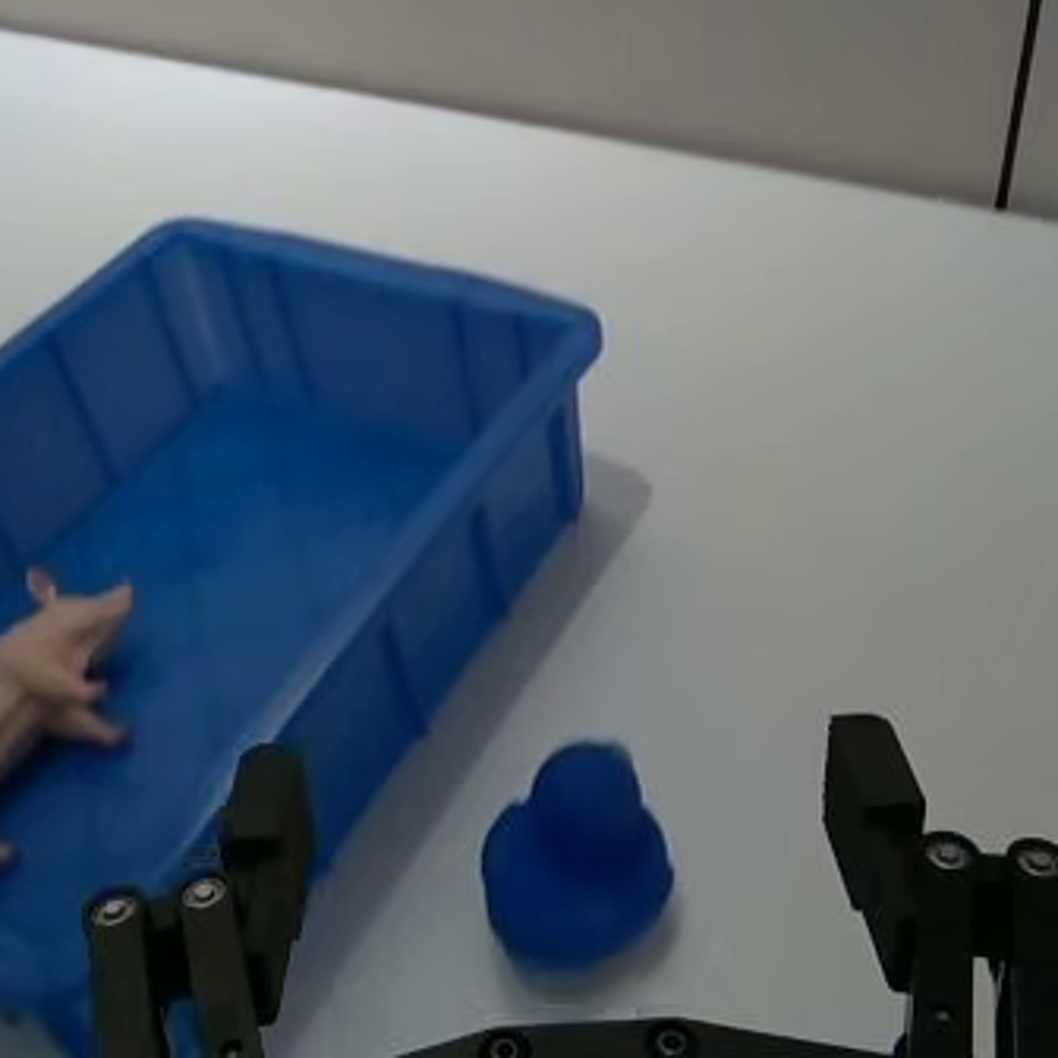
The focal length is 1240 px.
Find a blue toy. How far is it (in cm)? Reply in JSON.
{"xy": [574, 861], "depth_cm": 29.3}
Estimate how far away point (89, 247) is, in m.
0.590
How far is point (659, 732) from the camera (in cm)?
35.4
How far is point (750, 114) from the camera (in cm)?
58.3
